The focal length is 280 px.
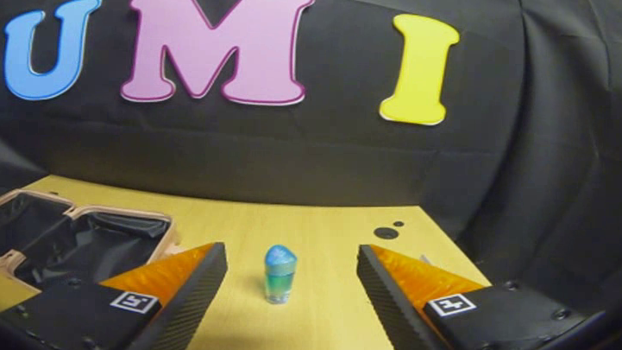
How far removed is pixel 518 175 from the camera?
0.61m

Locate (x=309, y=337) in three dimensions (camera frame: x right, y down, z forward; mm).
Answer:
(3, 247, 307)

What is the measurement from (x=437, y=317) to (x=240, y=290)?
0.37 metres

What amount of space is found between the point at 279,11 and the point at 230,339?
59.2cm

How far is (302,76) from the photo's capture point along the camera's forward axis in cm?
47.4

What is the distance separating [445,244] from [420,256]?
0.282 feet

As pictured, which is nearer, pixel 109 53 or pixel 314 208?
pixel 109 53

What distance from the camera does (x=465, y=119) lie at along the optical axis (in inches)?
22.19

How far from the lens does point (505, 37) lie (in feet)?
1.59

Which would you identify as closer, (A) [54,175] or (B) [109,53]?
(B) [109,53]

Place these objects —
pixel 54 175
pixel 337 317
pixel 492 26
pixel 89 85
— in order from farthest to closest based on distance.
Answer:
1. pixel 54 175
2. pixel 492 26
3. pixel 89 85
4. pixel 337 317

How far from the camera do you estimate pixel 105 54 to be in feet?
1.27

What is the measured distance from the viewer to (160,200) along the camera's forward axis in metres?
0.58

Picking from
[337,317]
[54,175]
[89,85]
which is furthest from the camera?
[54,175]

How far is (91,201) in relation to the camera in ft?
1.68

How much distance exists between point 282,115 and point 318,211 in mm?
273

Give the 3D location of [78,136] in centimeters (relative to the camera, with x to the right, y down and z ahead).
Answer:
(-54.5, -8.4, 47.0)

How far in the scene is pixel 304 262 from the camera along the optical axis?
464 millimetres

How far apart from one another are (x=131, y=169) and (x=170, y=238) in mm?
267

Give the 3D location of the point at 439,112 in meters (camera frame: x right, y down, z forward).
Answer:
(0.287, -0.147, 0.545)

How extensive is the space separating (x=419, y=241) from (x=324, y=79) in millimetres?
426

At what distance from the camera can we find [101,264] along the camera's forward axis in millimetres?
345

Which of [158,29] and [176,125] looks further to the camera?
[176,125]
